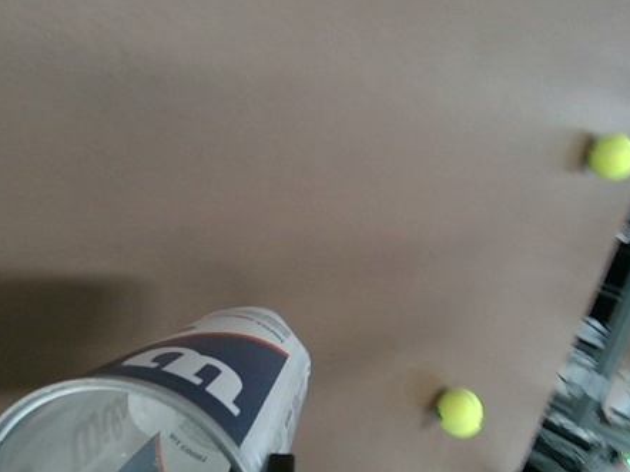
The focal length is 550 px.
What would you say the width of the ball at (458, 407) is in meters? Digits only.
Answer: 0.06
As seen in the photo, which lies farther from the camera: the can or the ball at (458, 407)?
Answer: ball
